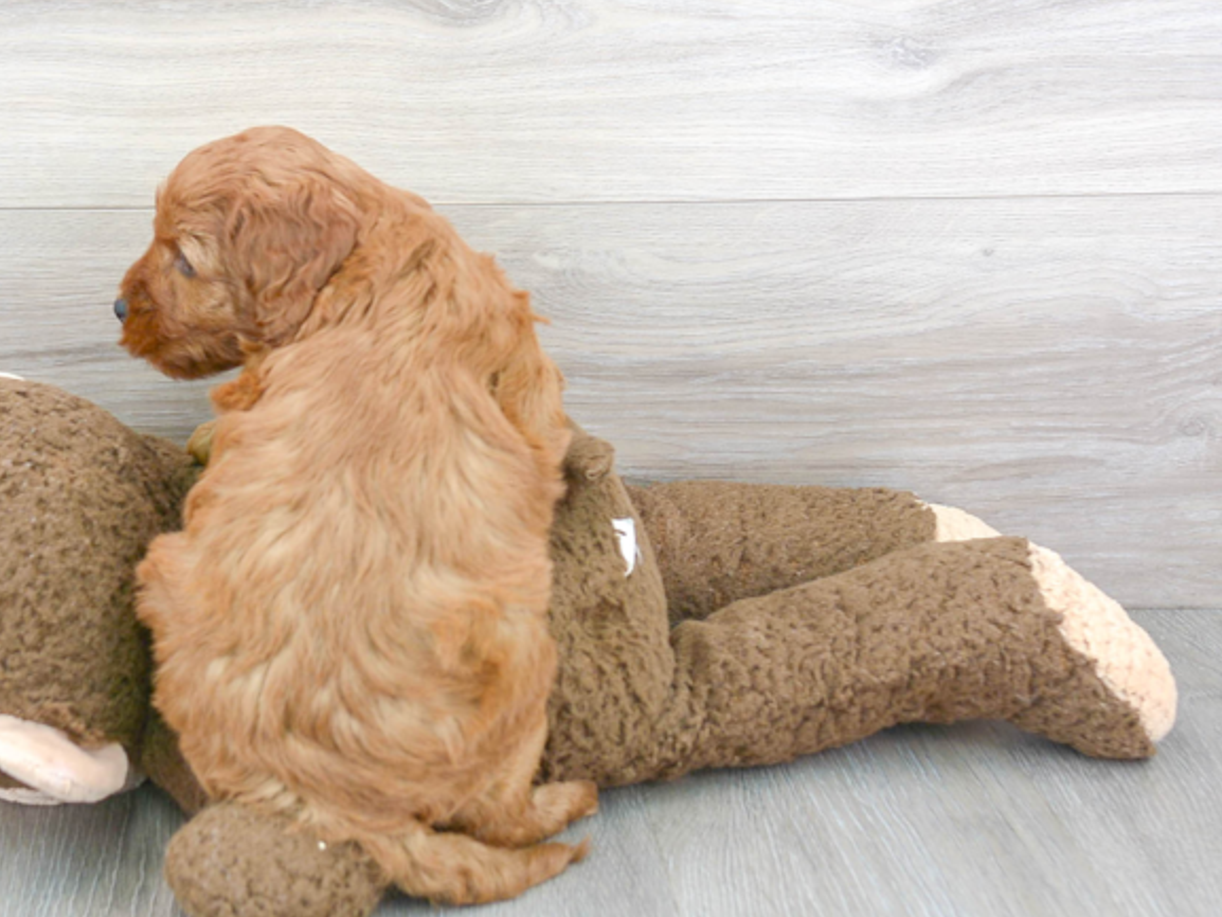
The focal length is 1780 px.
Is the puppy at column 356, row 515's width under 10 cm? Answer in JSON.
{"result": false}
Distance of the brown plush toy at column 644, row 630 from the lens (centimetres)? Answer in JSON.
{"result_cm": 72.0}
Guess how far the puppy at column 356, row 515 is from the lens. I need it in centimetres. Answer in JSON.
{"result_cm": 62.9}
